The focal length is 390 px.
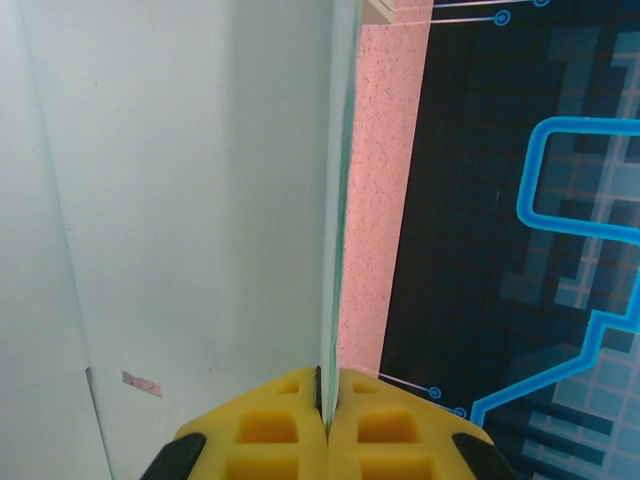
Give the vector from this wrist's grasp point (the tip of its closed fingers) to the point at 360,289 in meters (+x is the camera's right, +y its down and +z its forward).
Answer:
(0.044, 0.018, 0.363)

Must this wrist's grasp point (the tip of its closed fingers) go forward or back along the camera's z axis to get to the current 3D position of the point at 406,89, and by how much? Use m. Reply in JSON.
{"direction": "forward", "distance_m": 0.373}

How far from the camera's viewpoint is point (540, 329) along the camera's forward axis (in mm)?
493

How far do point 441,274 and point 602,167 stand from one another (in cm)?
22.4

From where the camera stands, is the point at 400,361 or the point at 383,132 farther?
the point at 400,361

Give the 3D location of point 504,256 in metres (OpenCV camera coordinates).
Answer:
(0.235, 0.016, 0.501)

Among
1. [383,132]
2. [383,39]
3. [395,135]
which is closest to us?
[383,39]

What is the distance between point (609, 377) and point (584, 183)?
0.23m

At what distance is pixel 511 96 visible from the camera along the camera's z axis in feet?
1.54

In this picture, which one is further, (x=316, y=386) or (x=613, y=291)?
(x=613, y=291)

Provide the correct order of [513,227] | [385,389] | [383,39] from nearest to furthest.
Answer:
1. [385,389]
2. [383,39]
3. [513,227]

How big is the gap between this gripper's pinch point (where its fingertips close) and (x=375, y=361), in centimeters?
50.3

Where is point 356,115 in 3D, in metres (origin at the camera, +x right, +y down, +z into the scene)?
(0.032, -0.118, 0.360)

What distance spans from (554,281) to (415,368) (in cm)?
22.5

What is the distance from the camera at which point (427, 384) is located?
1.878 feet

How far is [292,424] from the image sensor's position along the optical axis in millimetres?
69

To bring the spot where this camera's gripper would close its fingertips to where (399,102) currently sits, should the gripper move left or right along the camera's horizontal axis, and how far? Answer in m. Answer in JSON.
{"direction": "right", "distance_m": 0.089}

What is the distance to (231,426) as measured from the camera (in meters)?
0.07

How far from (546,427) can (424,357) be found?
17.4 centimetres

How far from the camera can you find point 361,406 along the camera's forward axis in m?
0.07

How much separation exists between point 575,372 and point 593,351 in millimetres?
35

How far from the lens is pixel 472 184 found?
506 millimetres

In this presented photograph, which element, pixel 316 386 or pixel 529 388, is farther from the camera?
pixel 529 388

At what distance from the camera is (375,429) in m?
0.07

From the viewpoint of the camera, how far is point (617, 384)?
463 millimetres

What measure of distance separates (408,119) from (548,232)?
0.22m

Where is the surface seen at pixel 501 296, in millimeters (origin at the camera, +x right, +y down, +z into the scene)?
(235, 69, 509)
